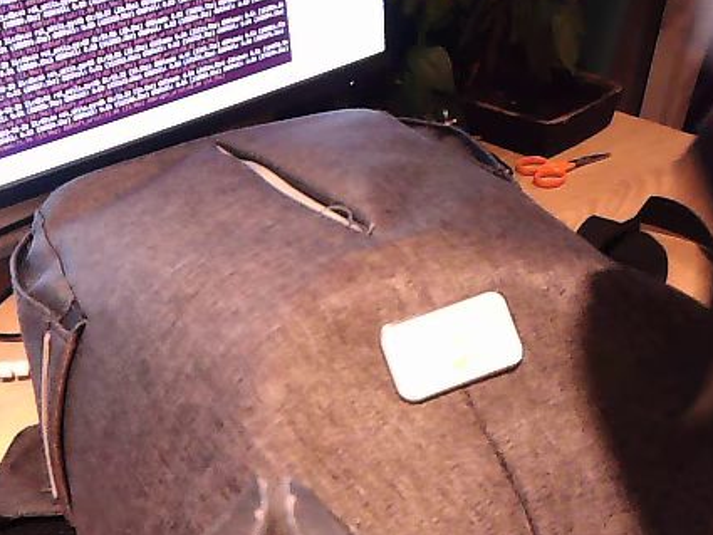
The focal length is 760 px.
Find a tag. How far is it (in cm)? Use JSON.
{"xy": [442, 351], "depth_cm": 27.4}
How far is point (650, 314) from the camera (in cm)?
28.6
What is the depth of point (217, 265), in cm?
32.7
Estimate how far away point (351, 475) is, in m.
0.256
